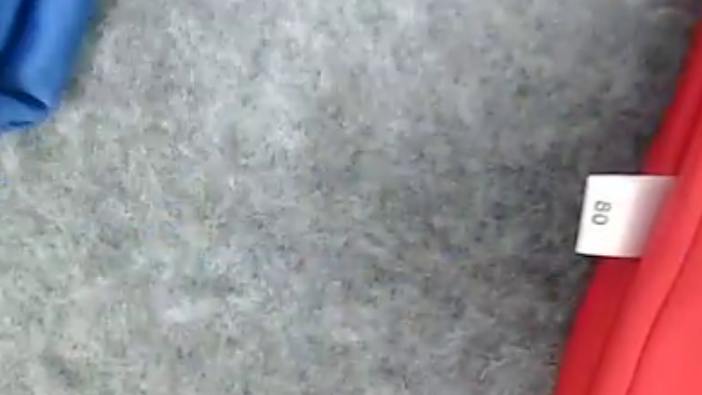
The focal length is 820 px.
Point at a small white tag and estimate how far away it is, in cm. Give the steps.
Position in the image: (621, 212)
Edges: (621, 257), (629, 174)
Span in the image = sqrt((629 - 621)^2 + (257 - 174)^2) = 83 px
True span: about 1.5 cm
Depth = focal length * true span / span in the image = 820 * 1.5 / 83 = 14.8 cm
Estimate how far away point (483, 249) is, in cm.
17.0
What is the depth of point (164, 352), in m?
0.176
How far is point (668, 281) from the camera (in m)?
0.143
